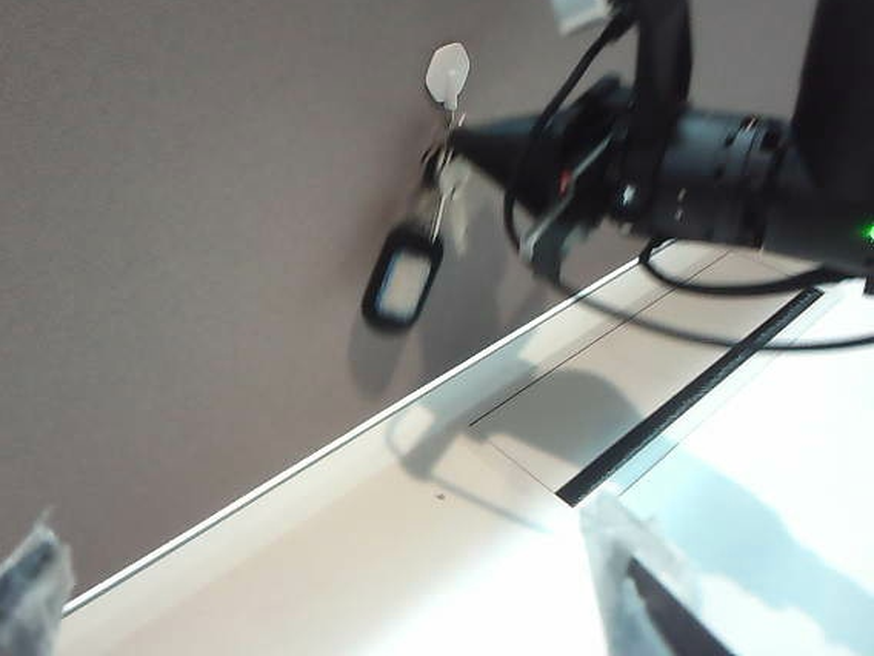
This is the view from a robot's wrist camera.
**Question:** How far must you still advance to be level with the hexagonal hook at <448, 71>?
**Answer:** 32.3 centimetres

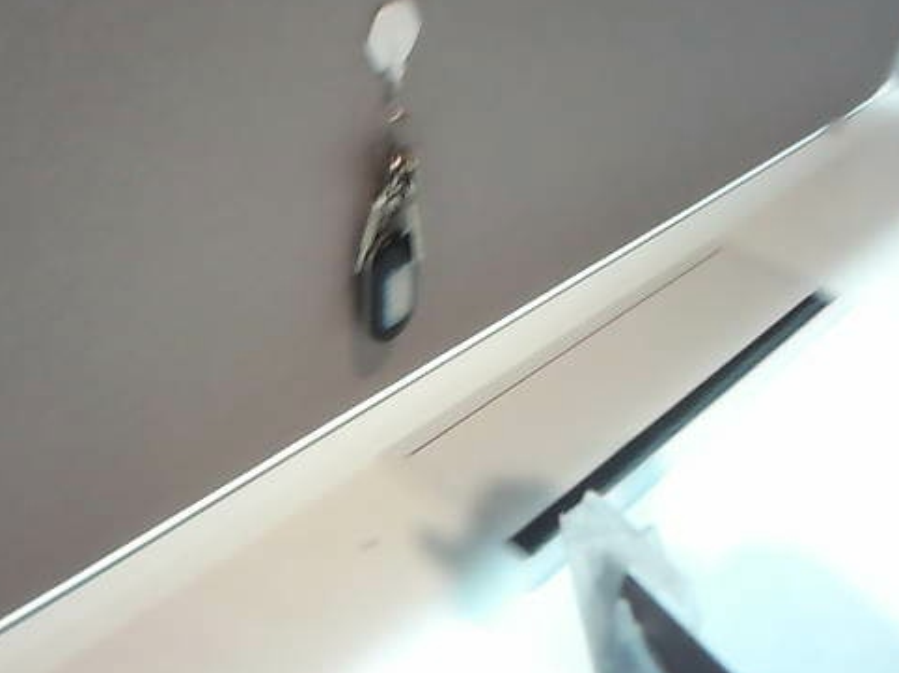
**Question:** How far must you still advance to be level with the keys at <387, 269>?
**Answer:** 33.1 centimetres

